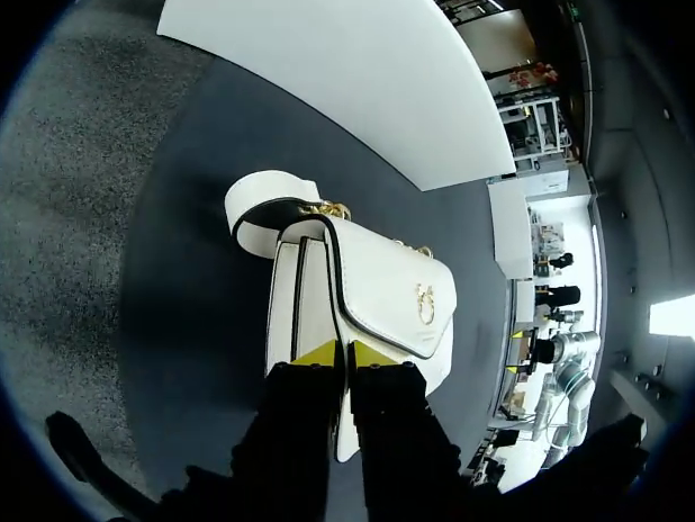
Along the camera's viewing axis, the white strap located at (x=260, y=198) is 0.11 m out.
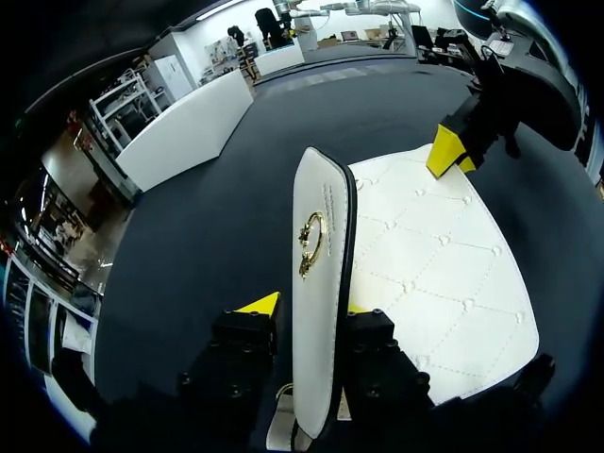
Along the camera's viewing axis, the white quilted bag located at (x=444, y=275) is 0.10 m out.
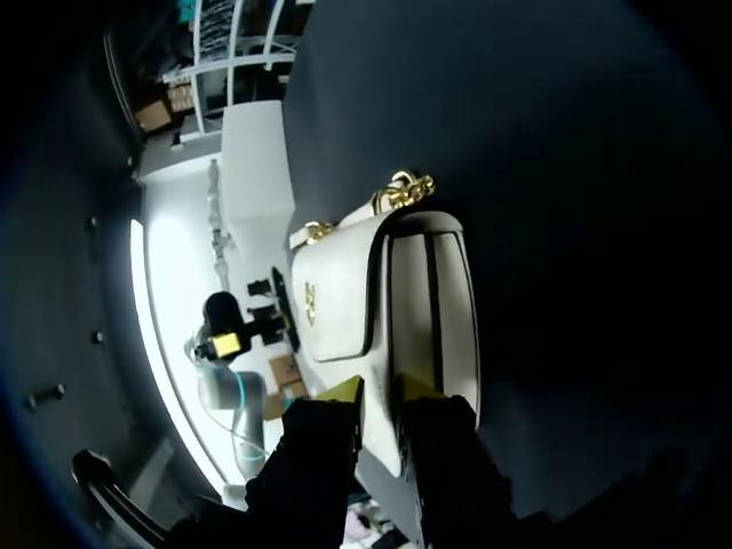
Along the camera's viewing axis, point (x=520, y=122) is 0.07 m out.
